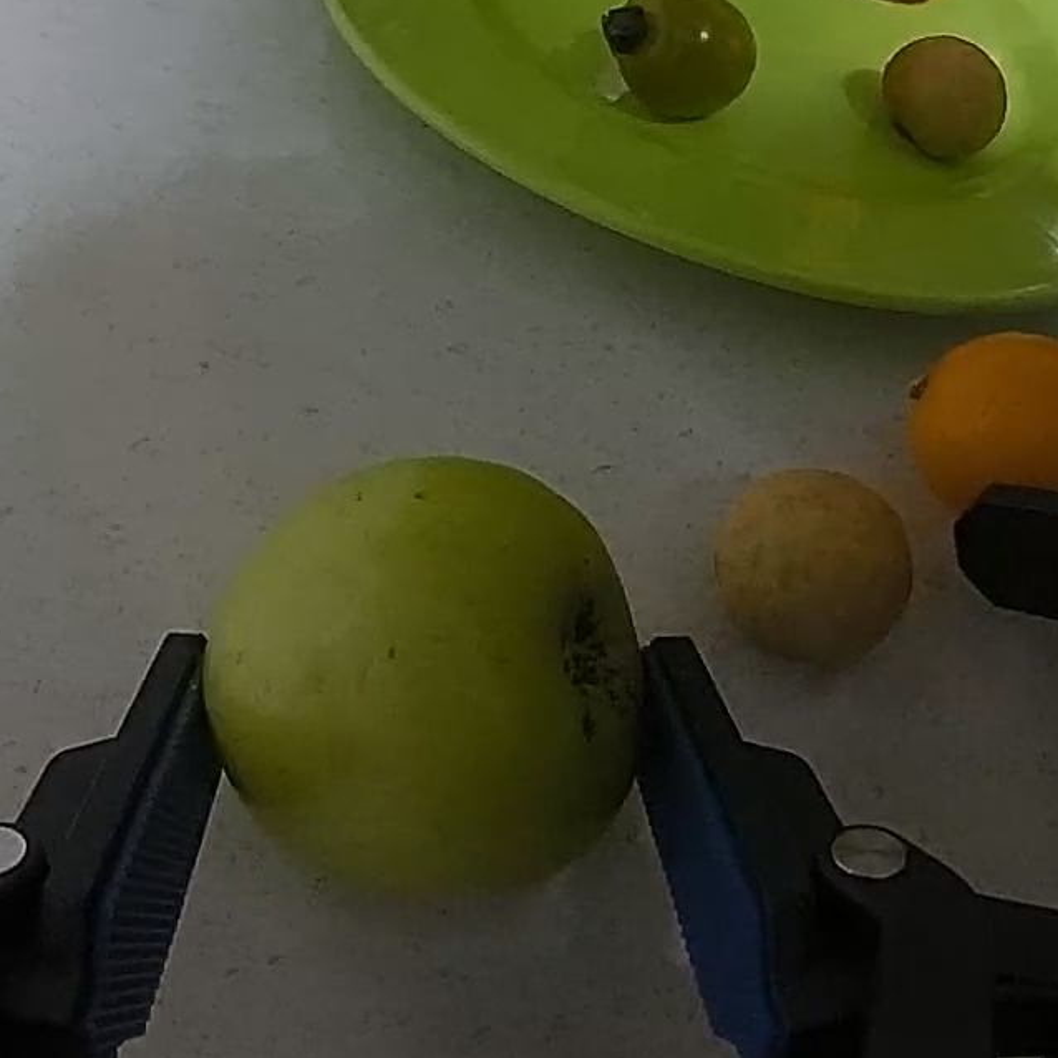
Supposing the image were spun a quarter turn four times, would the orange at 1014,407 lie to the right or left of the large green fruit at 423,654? Right.
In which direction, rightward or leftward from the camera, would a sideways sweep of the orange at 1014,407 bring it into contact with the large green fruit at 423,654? Leftward.
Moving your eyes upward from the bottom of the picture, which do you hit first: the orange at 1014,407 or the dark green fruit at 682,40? The orange.
